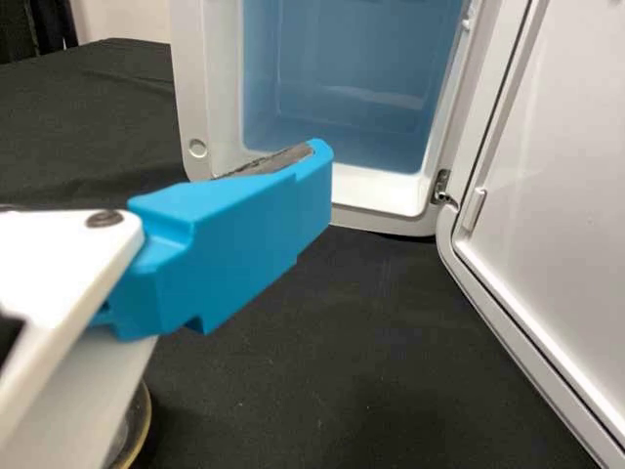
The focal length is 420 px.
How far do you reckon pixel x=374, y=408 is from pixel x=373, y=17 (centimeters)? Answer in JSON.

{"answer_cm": 43.1}

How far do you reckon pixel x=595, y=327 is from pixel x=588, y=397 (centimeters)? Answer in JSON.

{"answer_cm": 3.7}

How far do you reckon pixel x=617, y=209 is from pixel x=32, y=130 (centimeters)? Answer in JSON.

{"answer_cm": 64.0}

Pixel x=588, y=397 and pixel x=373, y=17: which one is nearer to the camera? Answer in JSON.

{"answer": "pixel x=588, y=397"}

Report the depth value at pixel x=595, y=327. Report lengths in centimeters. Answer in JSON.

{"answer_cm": 23.3}

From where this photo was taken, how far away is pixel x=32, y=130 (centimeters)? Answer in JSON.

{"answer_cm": 56.8}

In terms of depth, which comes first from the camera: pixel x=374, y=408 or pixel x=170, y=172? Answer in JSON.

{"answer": "pixel x=374, y=408"}

